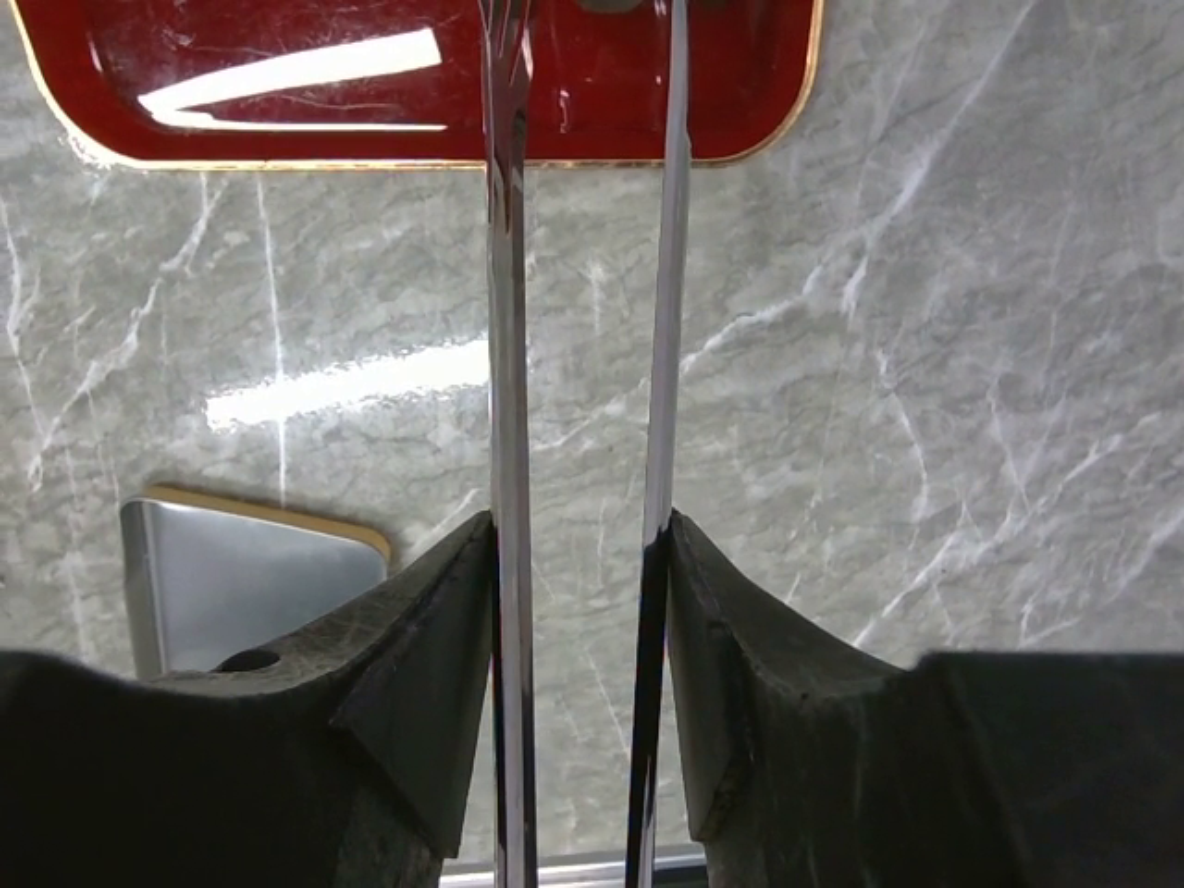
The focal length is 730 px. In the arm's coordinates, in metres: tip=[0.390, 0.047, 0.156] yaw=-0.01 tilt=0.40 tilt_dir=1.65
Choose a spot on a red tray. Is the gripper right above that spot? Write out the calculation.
Red tray: pixel (204, 84)
Where the gripper would land: (610, 315)
Offset right in the picture ≈ -0.134 m
Offset up in the picture ≈ 0.082 m
Picture right, in the arm's axes = (cos(yaw), sin(yaw)) = (cos(-0.01), sin(-0.01)) = (1.000, -0.010)
Picture up, in the arm's axes = (-sin(yaw), cos(yaw)) = (0.010, 1.000)
Move = offset right × picture right + offset up × picture up = -0.134 × (1.000, -0.010) + 0.082 × (0.010, 1.000) = (-0.133, 0.083) m
New position = tip + move = (0.390, 0.047) + (-0.133, 0.083) = (0.257, 0.130) m
Length of the move = √((-0.133)² + 0.083²) = 0.157 m
Lined up (within 0.02 m)? 0.157 ≥ 0.02, so no
